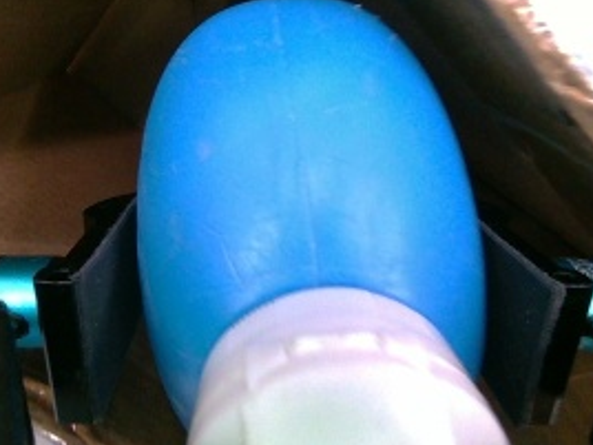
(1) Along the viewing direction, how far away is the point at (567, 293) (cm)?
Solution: Close to 7.7 centimetres.
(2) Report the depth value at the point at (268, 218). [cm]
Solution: Approximately 7.3 centimetres.
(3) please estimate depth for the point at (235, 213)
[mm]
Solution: Around 73 millimetres.
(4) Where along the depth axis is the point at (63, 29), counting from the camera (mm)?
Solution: It's 163 millimetres away.
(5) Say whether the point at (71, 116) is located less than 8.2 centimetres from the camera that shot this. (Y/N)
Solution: N
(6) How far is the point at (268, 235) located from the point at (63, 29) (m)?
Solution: I'd say 0.139 metres.
